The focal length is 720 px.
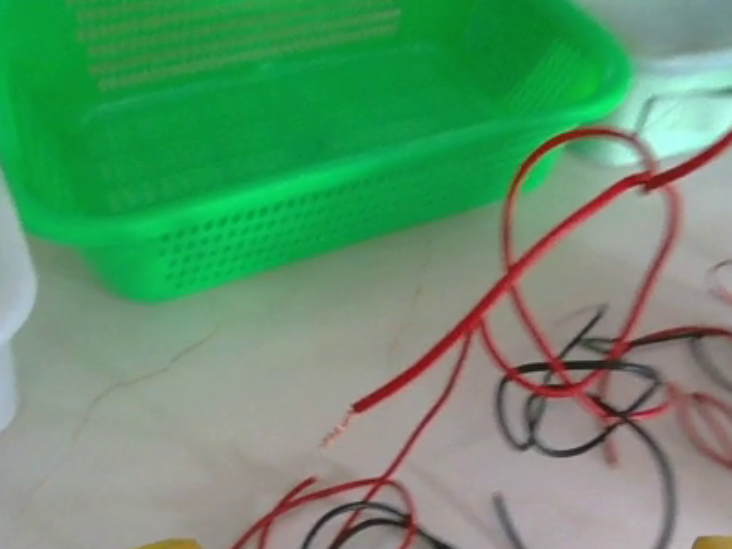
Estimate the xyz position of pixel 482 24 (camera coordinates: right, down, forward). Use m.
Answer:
(0.091, -0.194, 0.562)

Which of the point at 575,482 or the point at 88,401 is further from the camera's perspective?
the point at 88,401

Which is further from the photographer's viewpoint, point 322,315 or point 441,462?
point 322,315

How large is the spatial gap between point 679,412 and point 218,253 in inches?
10.60

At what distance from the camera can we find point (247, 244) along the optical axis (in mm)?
404

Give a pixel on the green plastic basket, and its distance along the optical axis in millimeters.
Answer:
(290, 72), 580 millimeters

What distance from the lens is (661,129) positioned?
503mm

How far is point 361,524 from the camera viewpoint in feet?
1.091

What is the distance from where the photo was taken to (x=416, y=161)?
38.0cm

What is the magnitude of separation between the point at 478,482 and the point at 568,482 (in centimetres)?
4.6

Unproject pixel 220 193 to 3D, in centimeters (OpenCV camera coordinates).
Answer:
(-6.8, -3.8, 35.2)

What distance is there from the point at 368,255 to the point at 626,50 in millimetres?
216

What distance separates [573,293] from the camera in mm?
440

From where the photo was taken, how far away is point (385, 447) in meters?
0.369

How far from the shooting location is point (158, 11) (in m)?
0.529

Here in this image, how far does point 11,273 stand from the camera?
305mm

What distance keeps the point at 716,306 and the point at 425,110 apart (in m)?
0.258

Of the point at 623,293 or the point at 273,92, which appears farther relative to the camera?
the point at 273,92
